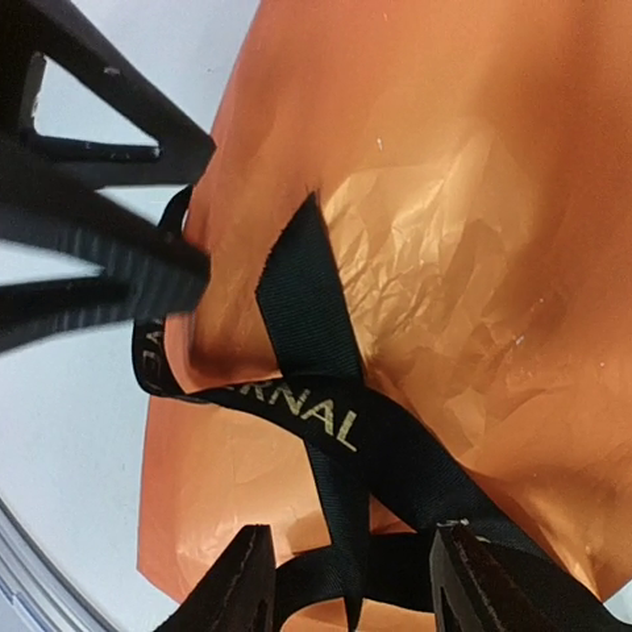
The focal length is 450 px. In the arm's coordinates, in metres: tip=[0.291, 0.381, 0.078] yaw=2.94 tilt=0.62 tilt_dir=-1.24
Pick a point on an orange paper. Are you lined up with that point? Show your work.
Orange paper: at (547, 178)
Going straight down, the gripper lands at: (397, 498)
Offset right in the picture ~ 0.044 m
Offset up in the picture ~ 0.086 m
Picture right, in the arm's axes = (cos(yaw), sin(yaw)) = (cos(2.94), sin(2.94)) = (-0.980, 0.200)
Picture up, in the arm's axes = (-sin(yaw), cos(yaw)) = (-0.200, -0.980)
Move = offset right * picture right + offset up * picture up = 0.044 * (-0.980, 0.200) + 0.086 * (-0.200, -0.980) = (-0.060, -0.075) m
New position = tip + move = (0.291, 0.381) + (-0.060, -0.075) = (0.231, 0.306) m
Length of the move = sqrt((-0.060)**2 + (-0.075)**2) = 0.096 m
Lined up (within 0.02 m)? 0.096 >= 0.02, so no
